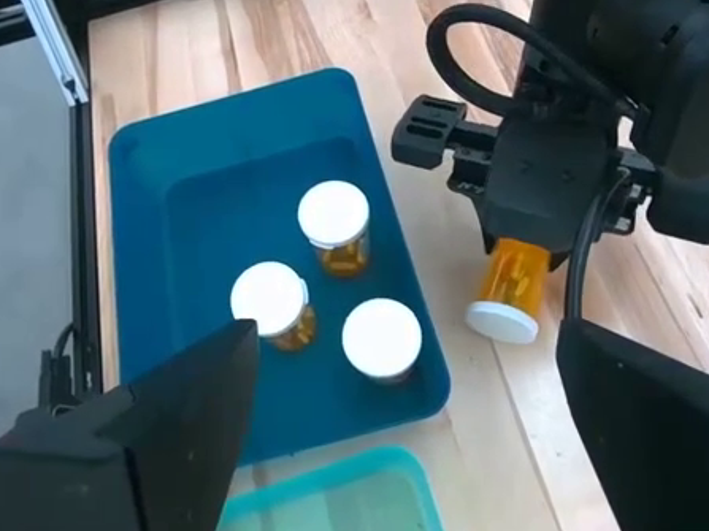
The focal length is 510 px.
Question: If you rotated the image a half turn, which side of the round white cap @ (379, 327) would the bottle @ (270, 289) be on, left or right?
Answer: Right

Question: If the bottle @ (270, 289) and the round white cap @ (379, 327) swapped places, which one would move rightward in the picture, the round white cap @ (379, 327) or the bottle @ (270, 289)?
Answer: The bottle

